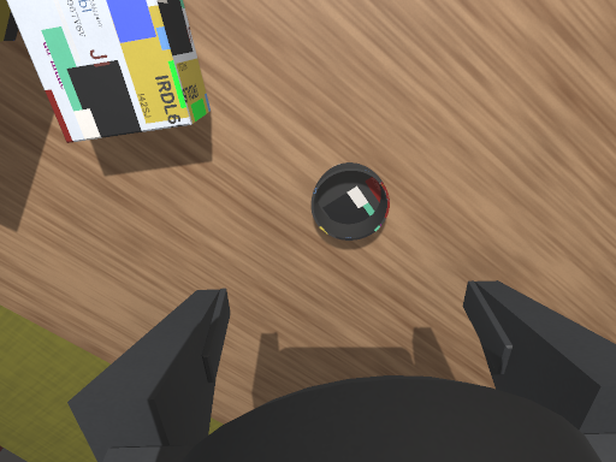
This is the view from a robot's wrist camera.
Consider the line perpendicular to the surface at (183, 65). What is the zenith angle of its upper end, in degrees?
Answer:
90°
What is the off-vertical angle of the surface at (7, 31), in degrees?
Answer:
0°
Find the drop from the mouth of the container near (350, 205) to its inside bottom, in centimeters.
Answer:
1.4 cm
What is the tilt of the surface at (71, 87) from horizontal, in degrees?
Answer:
0°
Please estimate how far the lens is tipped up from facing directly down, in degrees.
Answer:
27°
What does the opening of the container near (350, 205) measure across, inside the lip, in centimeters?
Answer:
3.6 cm
